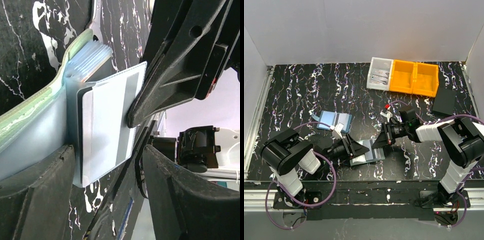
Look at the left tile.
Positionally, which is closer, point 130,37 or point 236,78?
point 130,37

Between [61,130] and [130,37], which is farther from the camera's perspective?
[130,37]

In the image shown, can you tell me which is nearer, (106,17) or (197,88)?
(197,88)

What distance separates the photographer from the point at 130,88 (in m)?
0.145

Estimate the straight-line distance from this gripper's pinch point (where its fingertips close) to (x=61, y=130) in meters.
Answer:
0.036

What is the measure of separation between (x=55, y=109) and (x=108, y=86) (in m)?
0.033

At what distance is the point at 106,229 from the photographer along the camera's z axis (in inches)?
11.24

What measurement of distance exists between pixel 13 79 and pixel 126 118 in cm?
7.9

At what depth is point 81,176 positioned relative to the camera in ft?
0.492

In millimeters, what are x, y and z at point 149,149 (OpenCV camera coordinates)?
(17, 18, 130)

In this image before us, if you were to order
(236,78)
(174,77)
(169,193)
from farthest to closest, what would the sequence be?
(236,78), (174,77), (169,193)

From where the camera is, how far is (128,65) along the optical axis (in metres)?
0.362

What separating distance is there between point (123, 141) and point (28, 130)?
80mm

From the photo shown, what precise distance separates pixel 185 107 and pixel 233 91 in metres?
0.151

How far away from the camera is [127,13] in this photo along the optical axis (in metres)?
0.355

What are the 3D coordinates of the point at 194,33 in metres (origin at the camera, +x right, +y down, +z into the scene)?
(0.054, -0.062, 0.157)

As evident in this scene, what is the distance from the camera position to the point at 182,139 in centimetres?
47.4

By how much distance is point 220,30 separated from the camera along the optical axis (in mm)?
172

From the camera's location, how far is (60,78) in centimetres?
12.4

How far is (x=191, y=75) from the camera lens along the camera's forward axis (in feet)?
0.599

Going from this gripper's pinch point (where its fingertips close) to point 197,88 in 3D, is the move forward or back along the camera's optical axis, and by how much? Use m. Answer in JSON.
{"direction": "forward", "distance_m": 0.046}

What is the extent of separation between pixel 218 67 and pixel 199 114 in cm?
58.3

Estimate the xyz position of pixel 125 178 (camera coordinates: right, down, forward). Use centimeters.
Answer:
(0.9, 9.9, 36.7)

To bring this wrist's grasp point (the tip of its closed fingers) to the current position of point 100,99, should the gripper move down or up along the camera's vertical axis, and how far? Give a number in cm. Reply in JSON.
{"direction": "up", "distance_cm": 3.1}

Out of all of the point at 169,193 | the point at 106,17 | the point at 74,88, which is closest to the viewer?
the point at 169,193

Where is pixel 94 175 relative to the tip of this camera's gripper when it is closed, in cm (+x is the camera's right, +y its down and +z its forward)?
(-1.1, 2.2, 1.1)

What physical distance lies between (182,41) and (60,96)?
0.095 m
